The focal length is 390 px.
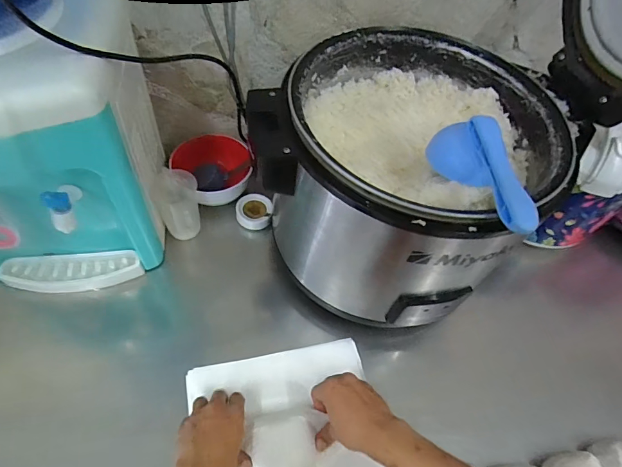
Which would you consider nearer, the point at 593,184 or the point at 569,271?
the point at 593,184

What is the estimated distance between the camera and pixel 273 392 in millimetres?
574

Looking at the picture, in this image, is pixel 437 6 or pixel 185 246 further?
pixel 185 246

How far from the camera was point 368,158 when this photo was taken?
0.568m

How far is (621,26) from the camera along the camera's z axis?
0.500 metres

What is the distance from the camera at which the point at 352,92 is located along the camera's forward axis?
0.628 meters

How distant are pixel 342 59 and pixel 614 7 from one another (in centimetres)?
34.7

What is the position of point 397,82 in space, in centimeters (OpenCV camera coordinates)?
(13.8, -24.2, 63.4)

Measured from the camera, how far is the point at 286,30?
622mm

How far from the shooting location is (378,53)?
0.606m

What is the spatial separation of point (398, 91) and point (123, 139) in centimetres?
41.9

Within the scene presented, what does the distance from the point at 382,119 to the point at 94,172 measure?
415 millimetres

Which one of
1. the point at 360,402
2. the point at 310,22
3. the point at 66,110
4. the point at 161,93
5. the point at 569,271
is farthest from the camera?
the point at 569,271

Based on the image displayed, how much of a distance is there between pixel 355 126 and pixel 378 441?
0.430m

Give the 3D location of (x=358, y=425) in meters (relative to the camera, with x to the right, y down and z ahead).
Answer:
(0.054, 0.223, 0.456)

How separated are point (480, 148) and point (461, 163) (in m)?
0.043

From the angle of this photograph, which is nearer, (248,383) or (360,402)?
(360,402)

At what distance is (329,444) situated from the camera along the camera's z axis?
0.527 m

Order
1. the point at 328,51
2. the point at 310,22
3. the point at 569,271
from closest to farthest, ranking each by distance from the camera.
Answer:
the point at 328,51
the point at 310,22
the point at 569,271

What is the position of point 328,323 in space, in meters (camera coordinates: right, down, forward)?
(0.029, 0.157, 0.684)

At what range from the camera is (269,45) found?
0.643 metres

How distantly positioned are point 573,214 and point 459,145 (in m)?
0.326

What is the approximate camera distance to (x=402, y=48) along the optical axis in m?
0.603
